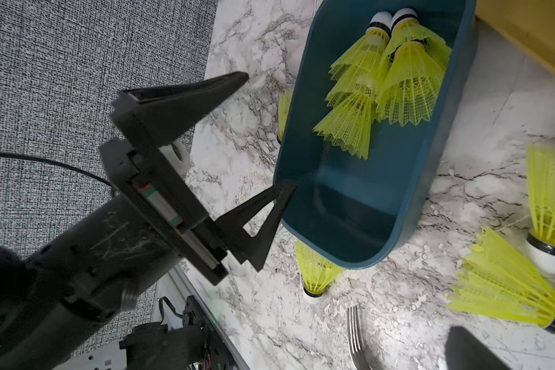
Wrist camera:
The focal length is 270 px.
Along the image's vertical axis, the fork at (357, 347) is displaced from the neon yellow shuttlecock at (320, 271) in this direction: down.
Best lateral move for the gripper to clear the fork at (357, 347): left.
